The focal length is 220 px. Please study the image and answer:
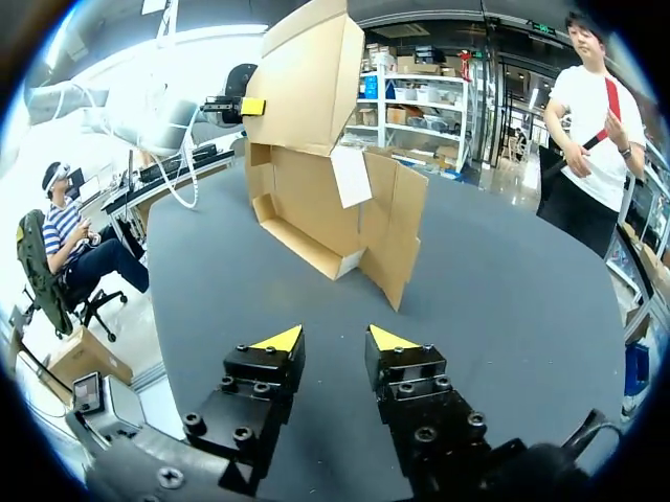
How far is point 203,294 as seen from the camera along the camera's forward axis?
8.94 inches

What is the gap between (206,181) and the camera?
2.038ft

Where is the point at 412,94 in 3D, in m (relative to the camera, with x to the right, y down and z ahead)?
(0.938, -1.952, 2.116)

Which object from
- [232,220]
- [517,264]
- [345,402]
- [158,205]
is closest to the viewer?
[345,402]

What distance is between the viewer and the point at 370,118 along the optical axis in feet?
8.92

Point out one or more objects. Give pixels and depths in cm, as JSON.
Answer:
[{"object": "half-folded brown cardboard box", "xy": [314, 200], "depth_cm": 27.5}]

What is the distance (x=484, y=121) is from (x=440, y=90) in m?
0.72

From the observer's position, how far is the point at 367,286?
0.23 meters

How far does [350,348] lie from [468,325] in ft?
0.39

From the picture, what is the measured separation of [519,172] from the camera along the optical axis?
328.2 cm

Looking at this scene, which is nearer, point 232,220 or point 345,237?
point 345,237

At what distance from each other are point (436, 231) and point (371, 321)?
196mm

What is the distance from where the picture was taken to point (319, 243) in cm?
30.3

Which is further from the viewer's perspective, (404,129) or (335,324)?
(404,129)

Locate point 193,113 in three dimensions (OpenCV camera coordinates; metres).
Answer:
(-0.326, -0.312, 0.345)

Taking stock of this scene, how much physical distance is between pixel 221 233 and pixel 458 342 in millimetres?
370

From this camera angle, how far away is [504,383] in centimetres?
12.4

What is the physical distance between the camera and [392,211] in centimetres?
18.4
